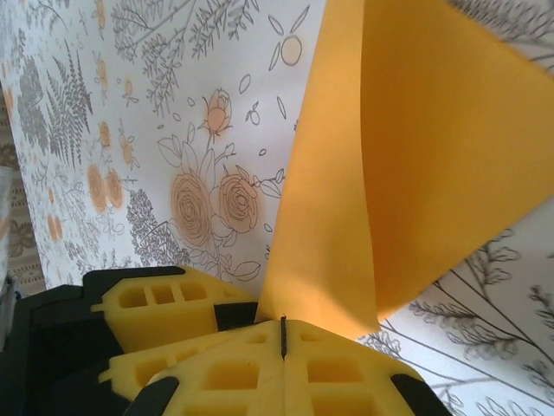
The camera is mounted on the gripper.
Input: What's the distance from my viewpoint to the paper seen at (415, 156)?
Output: 88 millimetres.
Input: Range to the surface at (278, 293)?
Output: 136 millimetres.
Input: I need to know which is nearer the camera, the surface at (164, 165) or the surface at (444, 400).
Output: The surface at (444, 400).
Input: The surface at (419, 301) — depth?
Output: 96 millimetres.
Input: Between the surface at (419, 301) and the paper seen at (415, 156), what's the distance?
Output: 41 millimetres.
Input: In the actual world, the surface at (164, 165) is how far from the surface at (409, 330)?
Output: 149 millimetres.
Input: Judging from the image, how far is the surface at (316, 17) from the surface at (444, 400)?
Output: 120 millimetres.
